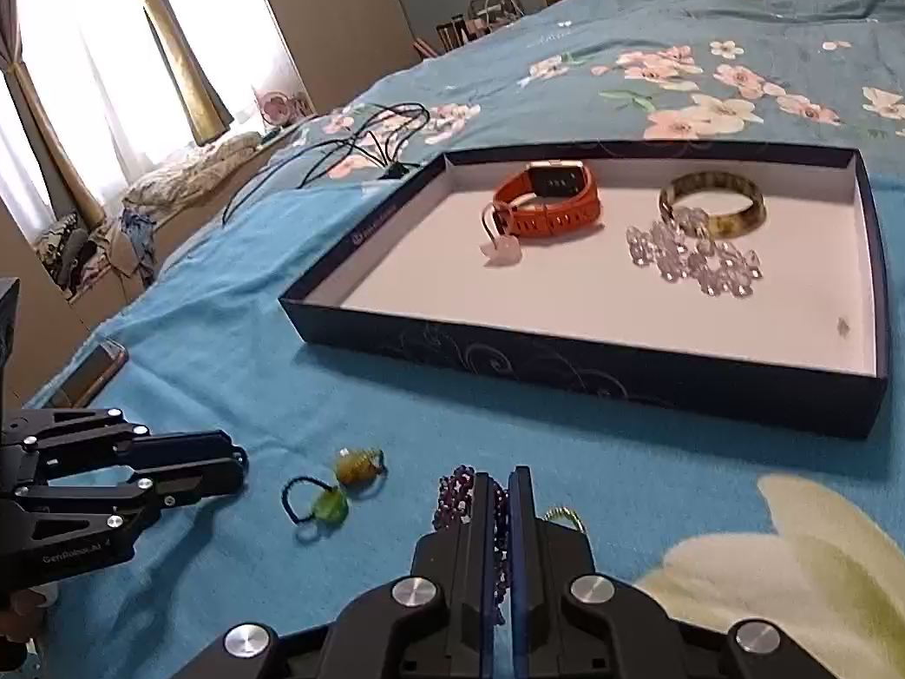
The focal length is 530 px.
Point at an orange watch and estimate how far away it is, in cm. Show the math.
Position in the image: (562, 181)
Opposite edges: (491, 208), (597, 189)
Apparent size = √((597 - 491)² + (208 - 189)²) = 108 px
True size ≈ 6.5 cm
Depth = focal length · true size / apparent size = 530 · 6.5 / 108 = 31.9 cm
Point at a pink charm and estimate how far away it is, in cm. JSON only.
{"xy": [504, 252], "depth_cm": 30.2}
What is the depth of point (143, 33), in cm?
176.4
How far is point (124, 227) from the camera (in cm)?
172.9
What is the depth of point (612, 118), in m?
0.55
